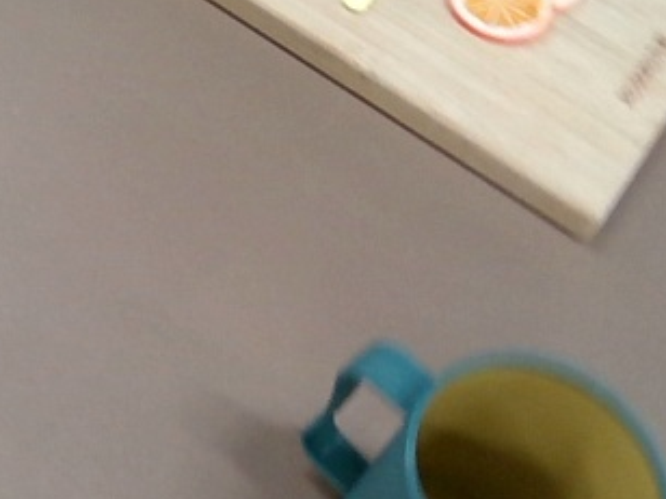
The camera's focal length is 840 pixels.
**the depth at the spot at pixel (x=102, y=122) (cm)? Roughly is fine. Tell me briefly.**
It's roughly 40 cm from the lens.

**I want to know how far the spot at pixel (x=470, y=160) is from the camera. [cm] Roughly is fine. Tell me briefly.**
The depth is 45 cm.

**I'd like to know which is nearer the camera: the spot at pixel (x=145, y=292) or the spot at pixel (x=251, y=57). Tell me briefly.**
the spot at pixel (x=145, y=292)

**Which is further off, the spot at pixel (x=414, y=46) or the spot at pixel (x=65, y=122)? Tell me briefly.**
My answer is the spot at pixel (x=414, y=46).

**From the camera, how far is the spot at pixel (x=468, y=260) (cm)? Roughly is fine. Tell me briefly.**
It's roughly 42 cm from the lens.

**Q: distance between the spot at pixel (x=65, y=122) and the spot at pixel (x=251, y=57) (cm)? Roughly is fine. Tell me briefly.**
Roughly 11 cm in a straight line.

